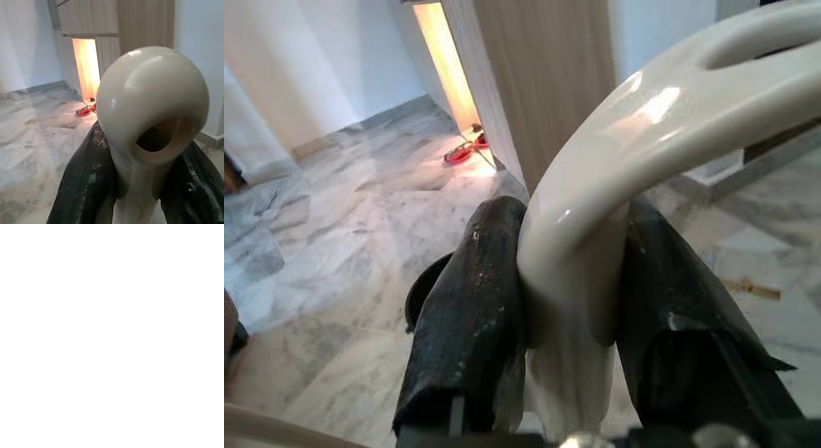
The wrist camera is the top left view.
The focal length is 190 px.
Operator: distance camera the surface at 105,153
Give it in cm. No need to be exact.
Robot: 6 cm or so.
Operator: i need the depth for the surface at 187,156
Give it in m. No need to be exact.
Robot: Around 0.06 m.
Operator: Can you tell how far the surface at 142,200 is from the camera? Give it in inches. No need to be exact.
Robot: Close to 3 in.
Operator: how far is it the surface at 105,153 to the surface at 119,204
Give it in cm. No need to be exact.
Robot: Roughly 3 cm.
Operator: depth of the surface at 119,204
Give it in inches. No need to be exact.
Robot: It's 3 in away.
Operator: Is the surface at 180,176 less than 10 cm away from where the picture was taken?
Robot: Yes
